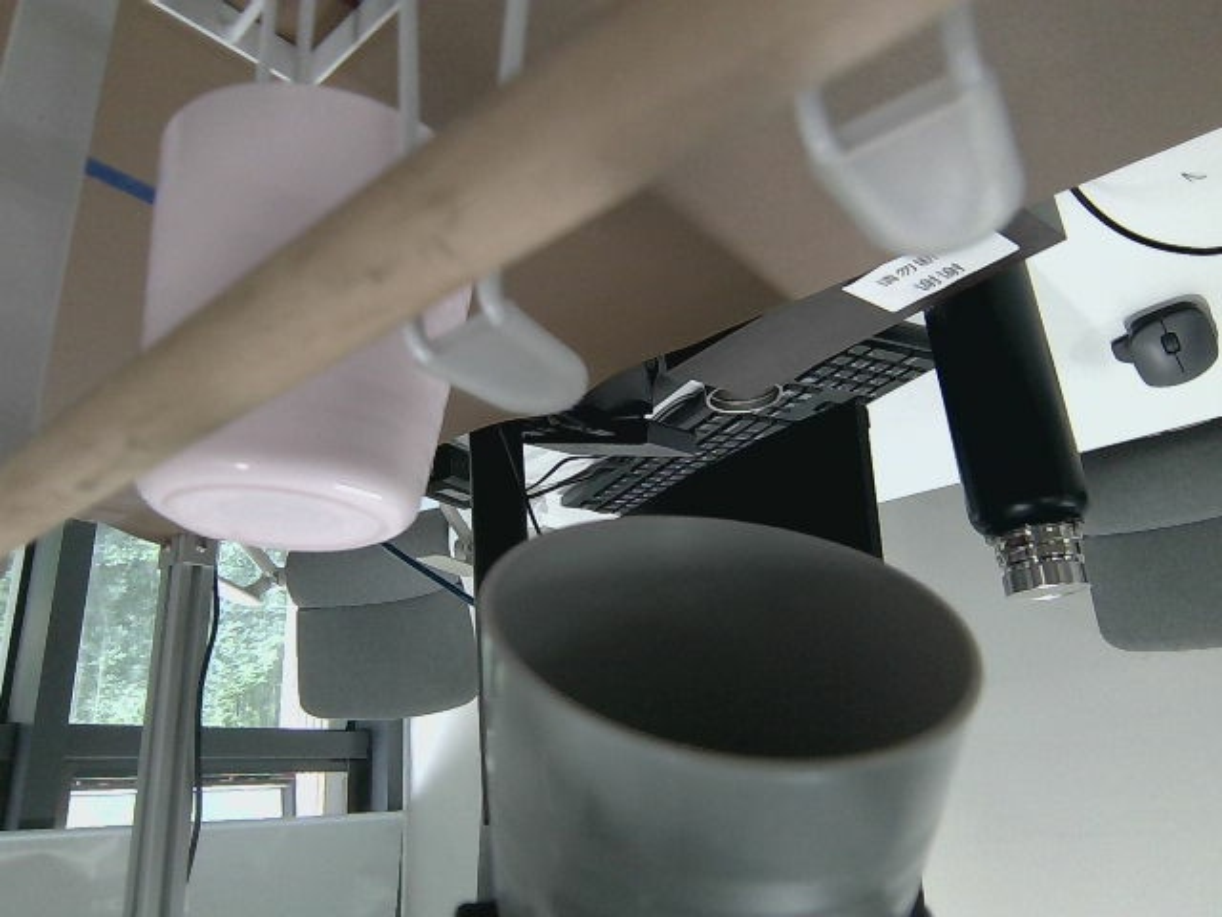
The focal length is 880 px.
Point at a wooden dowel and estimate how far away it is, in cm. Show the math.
Position in the image: (438, 251)
Endpoints: (410, 157), (479, 276)
Apparent size = √((479 − 410)² + (276 − 157)²) = 138 px
Real size ≈ 1.2 cm
Depth = focal length × real size / apparent size = 880 × 1.2 / 138 = 7.7 cm
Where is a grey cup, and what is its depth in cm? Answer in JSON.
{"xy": [724, 705], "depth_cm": 15.5}
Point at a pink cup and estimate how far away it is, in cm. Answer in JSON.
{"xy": [258, 191], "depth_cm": 17.4}
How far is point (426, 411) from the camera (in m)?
0.185
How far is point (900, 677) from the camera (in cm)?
12.5
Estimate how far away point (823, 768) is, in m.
0.097
